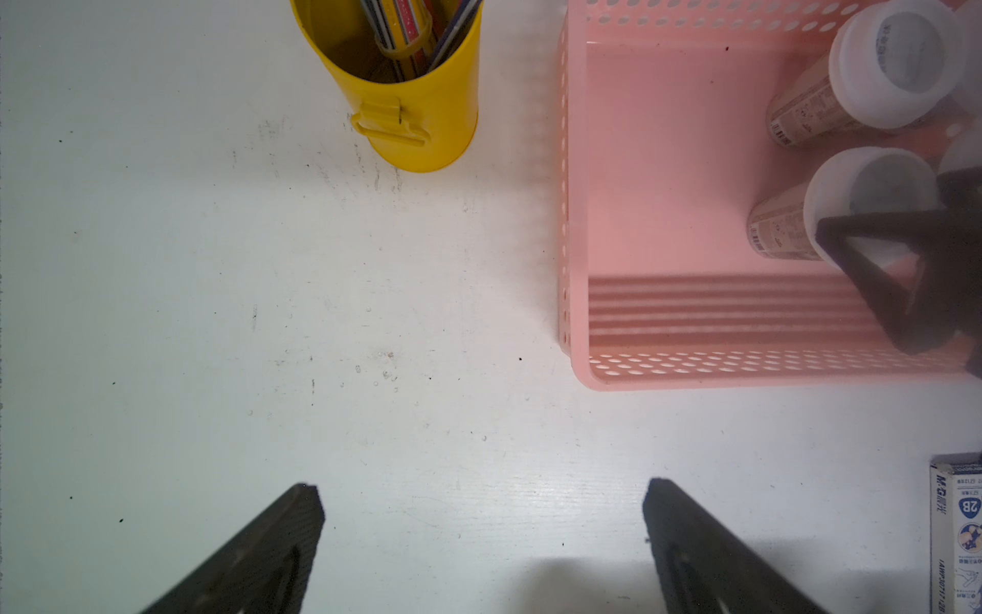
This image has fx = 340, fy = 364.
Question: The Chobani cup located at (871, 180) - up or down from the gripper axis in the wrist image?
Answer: up

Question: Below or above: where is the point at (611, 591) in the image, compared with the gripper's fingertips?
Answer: below

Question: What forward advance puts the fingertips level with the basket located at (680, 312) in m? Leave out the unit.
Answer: 0.184

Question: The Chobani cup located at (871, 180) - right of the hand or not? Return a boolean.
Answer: true

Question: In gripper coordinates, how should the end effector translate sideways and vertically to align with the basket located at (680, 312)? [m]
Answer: right 0.159, down 0.045

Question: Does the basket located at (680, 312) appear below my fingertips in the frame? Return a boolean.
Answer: false

